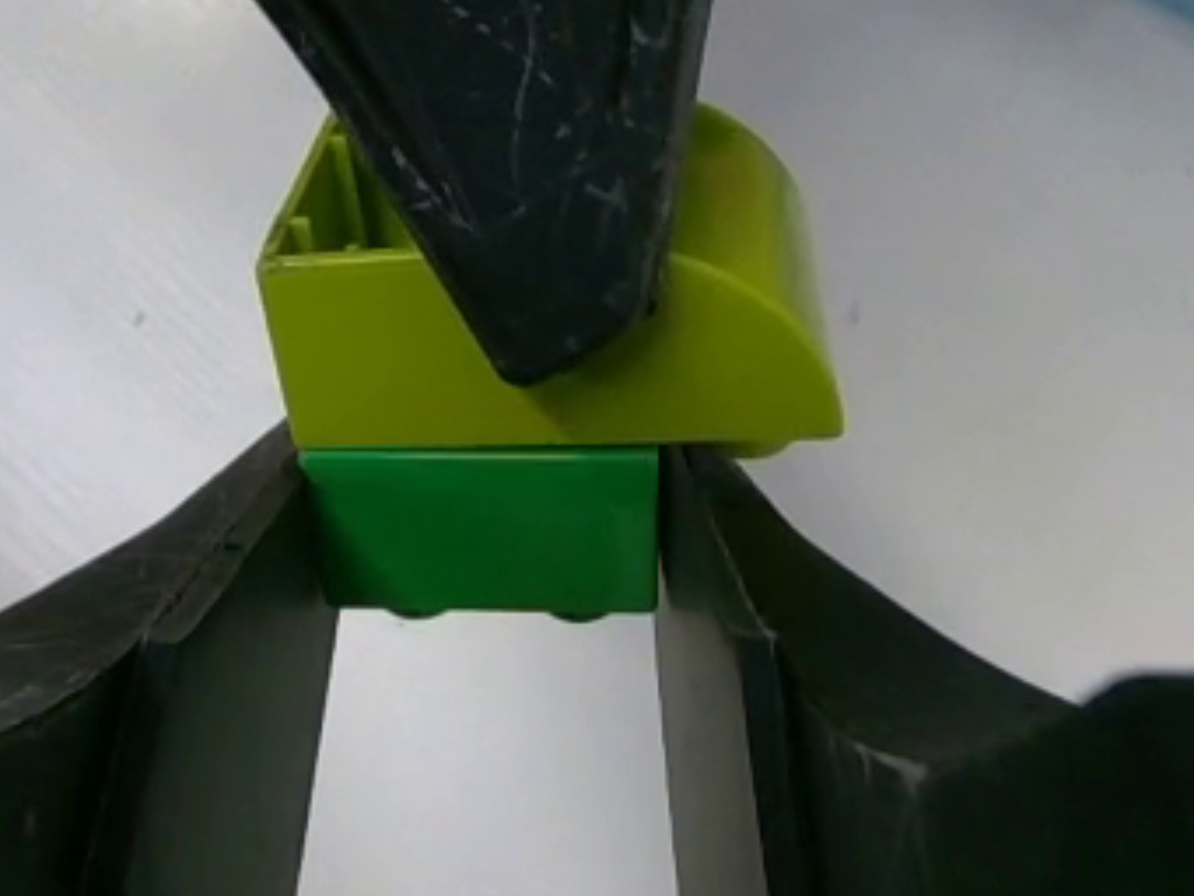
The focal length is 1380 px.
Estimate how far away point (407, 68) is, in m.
0.096
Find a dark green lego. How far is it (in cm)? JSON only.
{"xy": [477, 540], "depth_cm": 12.7}
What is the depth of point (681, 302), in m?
0.110
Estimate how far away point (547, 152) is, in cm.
9.9
